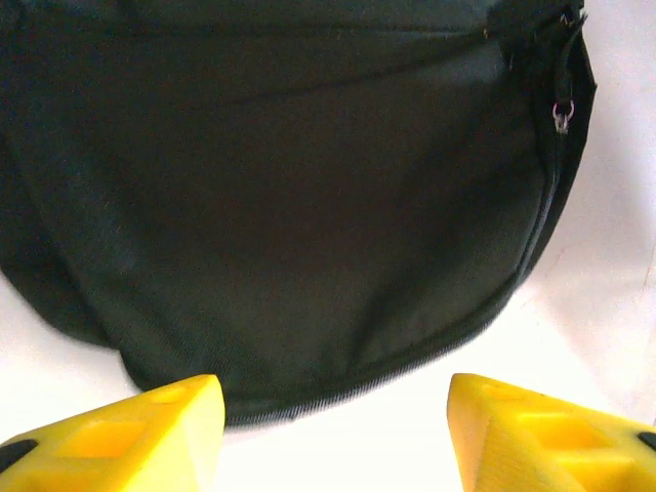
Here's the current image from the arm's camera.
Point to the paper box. I can't find the paper box in this picture.
If I'm looking through this camera, how far away is the student bag at (287, 205) (centimeters)? Round it. roughly 19 cm
